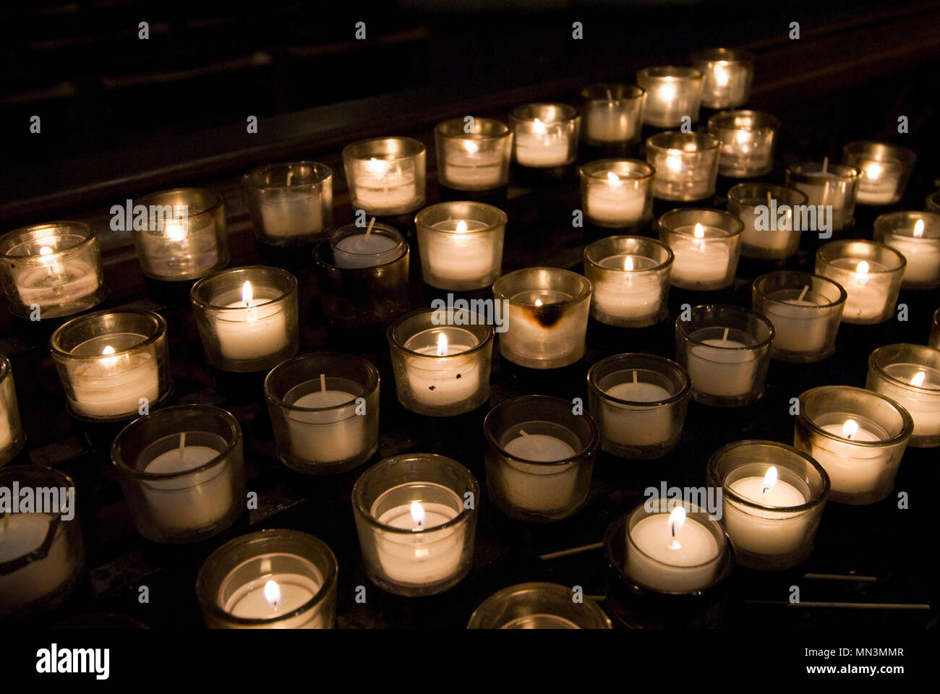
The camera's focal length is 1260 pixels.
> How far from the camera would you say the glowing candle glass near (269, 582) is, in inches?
Approx. 21.3 in
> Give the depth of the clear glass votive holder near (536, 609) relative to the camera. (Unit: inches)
Approx. 21.2 in
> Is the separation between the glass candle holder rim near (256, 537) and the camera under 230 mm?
No
